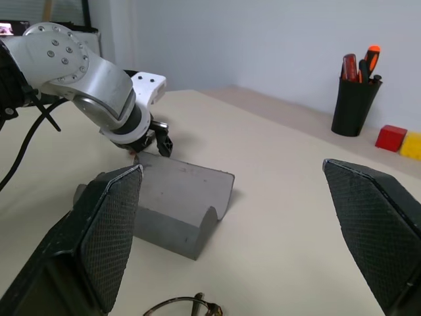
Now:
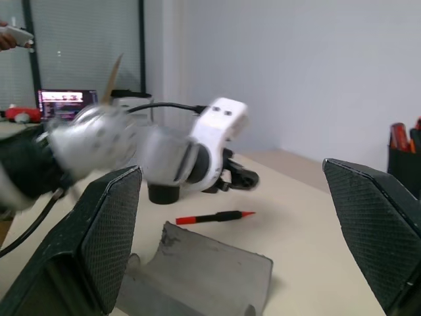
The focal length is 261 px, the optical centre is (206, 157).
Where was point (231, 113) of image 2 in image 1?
moved
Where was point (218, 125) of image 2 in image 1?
moved
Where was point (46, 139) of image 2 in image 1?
out of view
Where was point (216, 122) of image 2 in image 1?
moved
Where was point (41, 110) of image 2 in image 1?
out of view
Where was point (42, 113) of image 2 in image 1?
out of view
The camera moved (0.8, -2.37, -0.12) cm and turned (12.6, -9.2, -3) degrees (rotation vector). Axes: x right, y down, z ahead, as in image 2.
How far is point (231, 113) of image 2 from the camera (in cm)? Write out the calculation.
Same point in image 1: it moved, so can't triangulate
Depth by eye: about 33.7 cm
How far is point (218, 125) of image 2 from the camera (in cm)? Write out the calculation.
Same point in image 1: it moved, so can't triangulate
Depth by eye: about 33.0 cm
